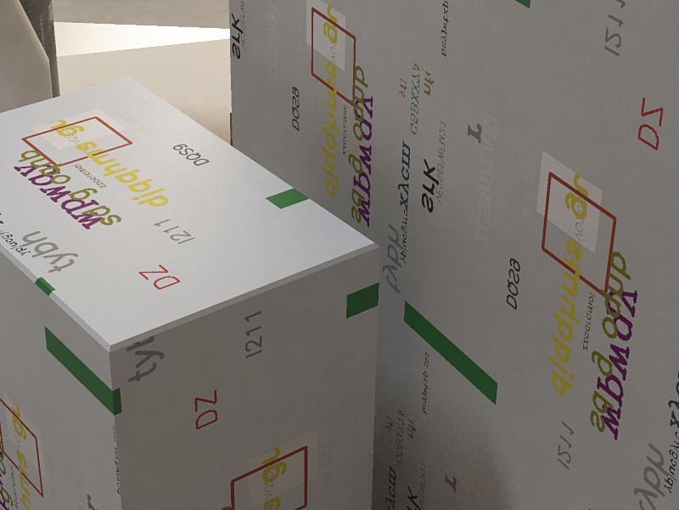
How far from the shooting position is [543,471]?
295mm

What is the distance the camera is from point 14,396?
31.5 centimetres

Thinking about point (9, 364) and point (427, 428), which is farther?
point (427, 428)

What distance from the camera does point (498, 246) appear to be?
0.29 metres

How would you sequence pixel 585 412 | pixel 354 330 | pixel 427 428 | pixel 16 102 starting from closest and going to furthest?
pixel 585 412 → pixel 354 330 → pixel 427 428 → pixel 16 102

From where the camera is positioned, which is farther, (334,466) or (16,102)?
(16,102)

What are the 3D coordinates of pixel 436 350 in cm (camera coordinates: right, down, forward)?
(2.0, 2.0, 32.0)

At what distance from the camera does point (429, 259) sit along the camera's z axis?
312 mm

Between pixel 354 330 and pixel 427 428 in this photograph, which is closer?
pixel 354 330

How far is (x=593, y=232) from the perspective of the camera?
0.854 feet

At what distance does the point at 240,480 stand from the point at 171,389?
0.106ft

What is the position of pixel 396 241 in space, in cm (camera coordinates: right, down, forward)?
(1.2, -0.3, 32.3)

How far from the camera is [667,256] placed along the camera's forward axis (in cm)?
24.4

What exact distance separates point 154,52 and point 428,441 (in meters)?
0.47

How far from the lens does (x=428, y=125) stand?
29.9 cm

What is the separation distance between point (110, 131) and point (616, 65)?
5.26 inches

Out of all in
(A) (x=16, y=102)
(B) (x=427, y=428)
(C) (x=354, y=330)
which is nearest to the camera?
(C) (x=354, y=330)

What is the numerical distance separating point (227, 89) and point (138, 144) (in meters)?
0.40

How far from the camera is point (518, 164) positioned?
27.5cm

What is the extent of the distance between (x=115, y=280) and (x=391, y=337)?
0.07 meters

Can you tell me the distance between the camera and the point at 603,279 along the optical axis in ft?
0.86

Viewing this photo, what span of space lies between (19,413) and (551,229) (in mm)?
120

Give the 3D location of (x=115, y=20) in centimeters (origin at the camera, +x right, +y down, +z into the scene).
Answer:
(-39.3, -40.9, 266.2)
